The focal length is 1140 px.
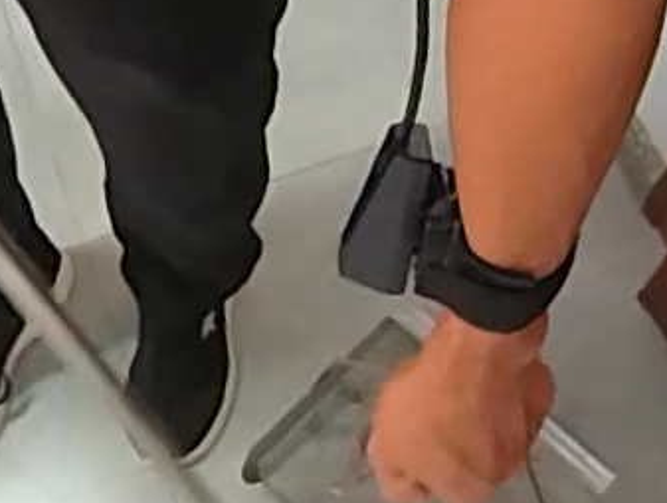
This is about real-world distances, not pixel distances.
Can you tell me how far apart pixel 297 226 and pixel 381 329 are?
0.472 feet

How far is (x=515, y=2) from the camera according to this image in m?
0.367

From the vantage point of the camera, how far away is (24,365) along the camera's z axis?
1.175 m

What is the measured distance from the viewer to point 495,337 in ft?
1.592

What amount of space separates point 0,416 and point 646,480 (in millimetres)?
635

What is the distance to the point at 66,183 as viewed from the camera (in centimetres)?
125.9

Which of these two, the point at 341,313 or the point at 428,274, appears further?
the point at 341,313

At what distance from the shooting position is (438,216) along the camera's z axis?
0.467 metres

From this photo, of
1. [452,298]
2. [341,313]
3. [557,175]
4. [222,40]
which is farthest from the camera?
[341,313]

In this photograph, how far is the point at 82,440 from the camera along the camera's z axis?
3.760 feet

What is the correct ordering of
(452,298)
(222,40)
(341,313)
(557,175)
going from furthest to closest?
(341,313) > (222,40) > (452,298) > (557,175)

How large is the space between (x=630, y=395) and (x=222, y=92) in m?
0.631

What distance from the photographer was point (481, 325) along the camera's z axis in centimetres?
46.9

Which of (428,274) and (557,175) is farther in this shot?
(428,274)

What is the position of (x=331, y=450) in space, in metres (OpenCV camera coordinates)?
(-0.002, 0.194, 1.115)

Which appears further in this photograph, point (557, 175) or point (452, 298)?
point (452, 298)

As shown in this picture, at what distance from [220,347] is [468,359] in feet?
2.283

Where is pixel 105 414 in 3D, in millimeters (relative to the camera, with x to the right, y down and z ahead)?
(-227, 163, 1150)

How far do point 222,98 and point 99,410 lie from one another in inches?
23.96

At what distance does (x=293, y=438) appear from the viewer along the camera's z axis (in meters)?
1.106

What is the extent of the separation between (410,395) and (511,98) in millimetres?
174

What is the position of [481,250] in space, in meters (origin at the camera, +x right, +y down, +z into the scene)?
(0.059, 0.000, 0.455)

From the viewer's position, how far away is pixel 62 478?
44.72 inches
